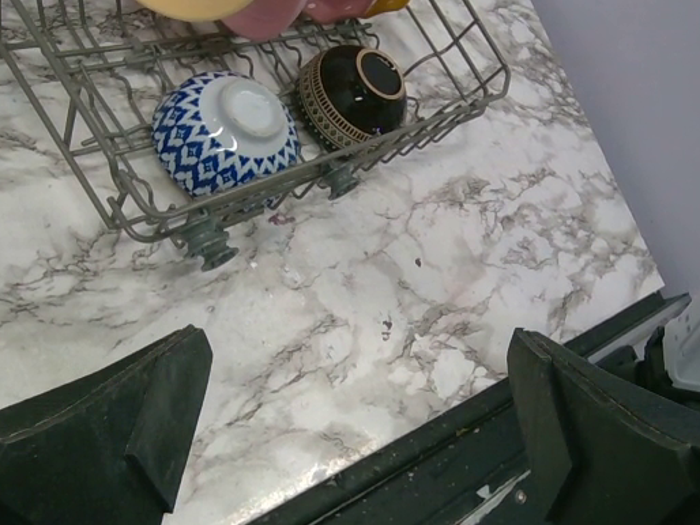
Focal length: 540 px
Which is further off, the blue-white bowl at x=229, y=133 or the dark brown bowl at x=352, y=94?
dark brown bowl
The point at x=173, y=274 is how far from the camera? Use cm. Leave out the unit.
39.8
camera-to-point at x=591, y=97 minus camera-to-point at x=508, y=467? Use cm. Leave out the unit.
33.4
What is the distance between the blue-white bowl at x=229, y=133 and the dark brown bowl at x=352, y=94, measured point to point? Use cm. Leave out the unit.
13.2
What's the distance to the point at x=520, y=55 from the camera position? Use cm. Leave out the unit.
77.3
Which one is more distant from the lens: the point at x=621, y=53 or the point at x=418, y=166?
point at x=621, y=53
